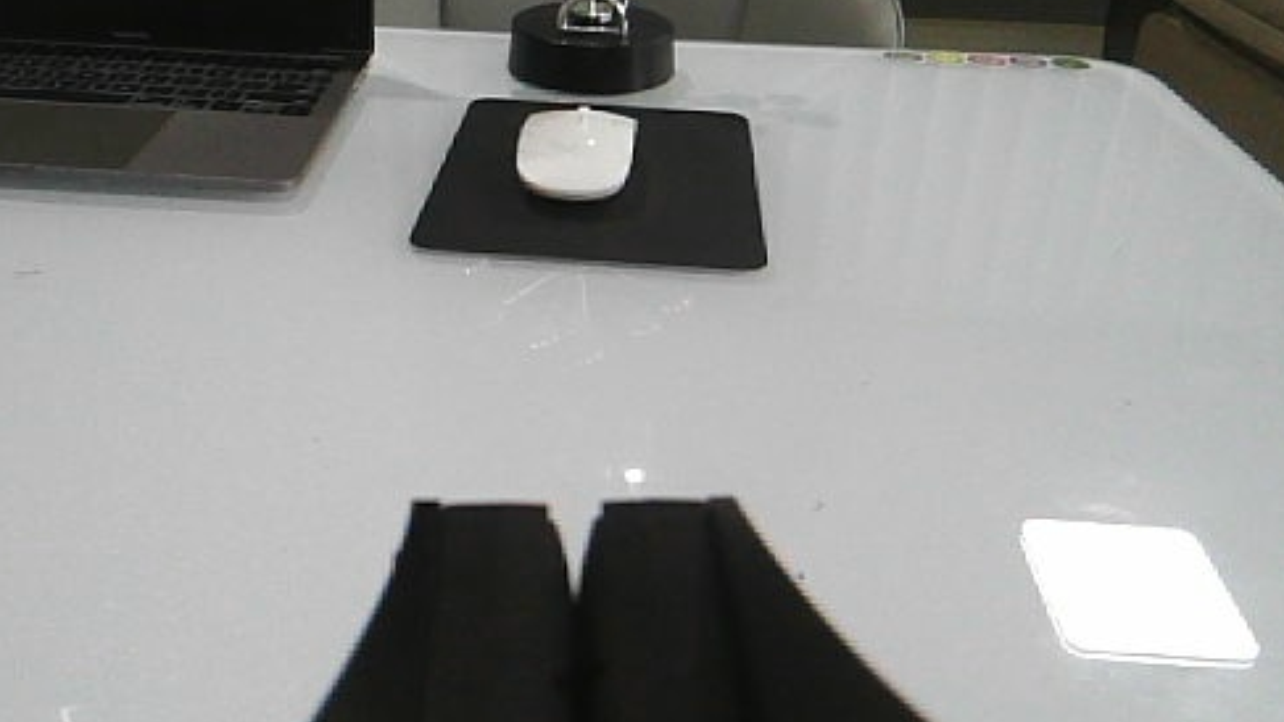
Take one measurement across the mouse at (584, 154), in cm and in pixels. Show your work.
True span: about 5.7 cm
Opposite edges: (517, 146), (632, 160)
Span in pixels = sqrt((632 - 517)^2 + (160 - 146)^2) = 116 px
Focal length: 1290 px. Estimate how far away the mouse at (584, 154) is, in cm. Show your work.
Depth = focal length * true span / span in pixels = 1290 * 5.7 / 116 = 63.4 cm
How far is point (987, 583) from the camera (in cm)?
38.6
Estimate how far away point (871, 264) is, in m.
0.576
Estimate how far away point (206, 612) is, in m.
0.374
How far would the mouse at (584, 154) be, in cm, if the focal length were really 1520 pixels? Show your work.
Depth = focal length * true span / span in pixels = 1520 * 5.7 / 116 = 74.7 cm
